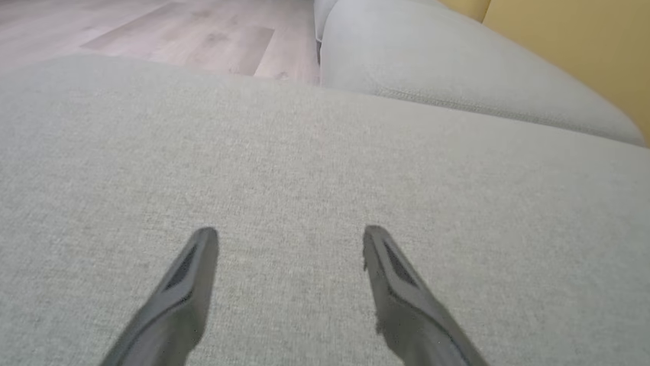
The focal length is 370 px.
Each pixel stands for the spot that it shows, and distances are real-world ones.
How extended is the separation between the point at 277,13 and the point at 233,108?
263.4 centimetres

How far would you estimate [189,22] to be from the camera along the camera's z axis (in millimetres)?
2065

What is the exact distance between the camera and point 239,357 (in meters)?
0.155

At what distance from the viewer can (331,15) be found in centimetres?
147.2

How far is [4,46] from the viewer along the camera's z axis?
131.6cm

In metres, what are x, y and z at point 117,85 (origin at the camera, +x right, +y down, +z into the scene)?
(-0.200, -0.094, 0.348)

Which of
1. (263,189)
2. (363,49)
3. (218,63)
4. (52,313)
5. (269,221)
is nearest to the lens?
(52,313)

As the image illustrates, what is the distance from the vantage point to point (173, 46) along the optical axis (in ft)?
5.472

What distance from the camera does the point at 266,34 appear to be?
2139 mm

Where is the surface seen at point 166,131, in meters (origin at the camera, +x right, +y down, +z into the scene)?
(-0.122, -0.039, 0.282)

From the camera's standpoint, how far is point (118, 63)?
0.405 m

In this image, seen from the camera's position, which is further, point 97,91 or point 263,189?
point 97,91

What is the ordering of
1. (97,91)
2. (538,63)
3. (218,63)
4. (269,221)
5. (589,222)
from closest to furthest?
(269,221), (589,222), (97,91), (538,63), (218,63)

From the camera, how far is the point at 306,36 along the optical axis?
2.279 m

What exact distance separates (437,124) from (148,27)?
1.924 metres

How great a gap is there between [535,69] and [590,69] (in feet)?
0.763

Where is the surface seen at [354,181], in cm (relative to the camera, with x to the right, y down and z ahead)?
(2.0, 0.0, 27.1)

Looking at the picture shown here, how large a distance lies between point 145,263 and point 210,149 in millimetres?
113

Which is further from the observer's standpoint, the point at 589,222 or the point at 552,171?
the point at 552,171

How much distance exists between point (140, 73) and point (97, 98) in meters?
0.079

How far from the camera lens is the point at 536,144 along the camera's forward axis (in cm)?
39.7

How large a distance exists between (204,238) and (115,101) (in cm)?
28.4

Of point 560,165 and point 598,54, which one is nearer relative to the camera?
point 560,165
